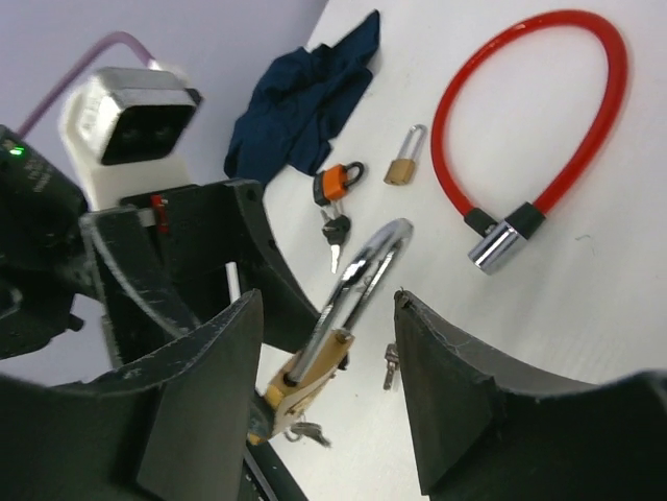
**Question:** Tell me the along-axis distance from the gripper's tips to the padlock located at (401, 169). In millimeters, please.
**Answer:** About 257 millimeters, forward only.

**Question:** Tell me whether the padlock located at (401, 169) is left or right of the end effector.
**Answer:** For the padlock located at (401, 169), it's right.

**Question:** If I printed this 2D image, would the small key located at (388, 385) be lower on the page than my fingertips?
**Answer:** Yes.

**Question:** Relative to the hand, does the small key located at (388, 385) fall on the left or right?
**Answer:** Right, that's it.

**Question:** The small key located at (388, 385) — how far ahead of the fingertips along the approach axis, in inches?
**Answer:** 2 inches more.

